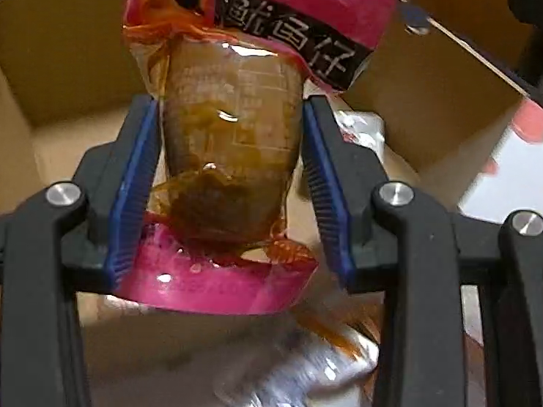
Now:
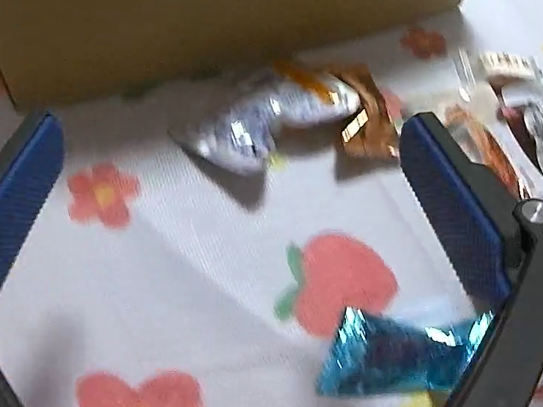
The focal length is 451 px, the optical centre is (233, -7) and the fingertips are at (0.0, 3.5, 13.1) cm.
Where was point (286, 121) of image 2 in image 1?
[320, 384]
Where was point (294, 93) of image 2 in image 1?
[323, 354]
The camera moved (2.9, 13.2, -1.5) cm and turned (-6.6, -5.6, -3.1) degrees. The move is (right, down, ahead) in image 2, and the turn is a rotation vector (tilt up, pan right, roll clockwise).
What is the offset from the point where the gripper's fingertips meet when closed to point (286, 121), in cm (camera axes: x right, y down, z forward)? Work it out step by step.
In image 1: (320, 384)
Lens distortion: too large to triangulate
Estimated depth ≈ 20.1 cm
Right of the camera ≈ 2.4 cm
Down from the camera ≈ 5.9 cm
From the fingertips = (right, down, depth) − fingertips = (2.4, 5.9, 20.1) − (0.0, 3.5, 13.1) = (2.4, 2.4, 7.0) cm
Would the fingertips close on that exact spot? no
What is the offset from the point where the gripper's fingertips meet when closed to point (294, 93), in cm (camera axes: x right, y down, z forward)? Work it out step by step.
In image 1: (323, 354)
Lens distortion: too large to triangulate
Estimated depth ≈ 21.8 cm
Right of the camera ≈ 3.0 cm
Down from the camera ≈ 5.0 cm
From the fingertips = (right, down, depth) − fingertips = (3.0, 5.0, 21.8) − (0.0, 3.5, 13.1) = (3.0, 1.5, 8.7) cm
Would the fingertips close on that exact spot? no
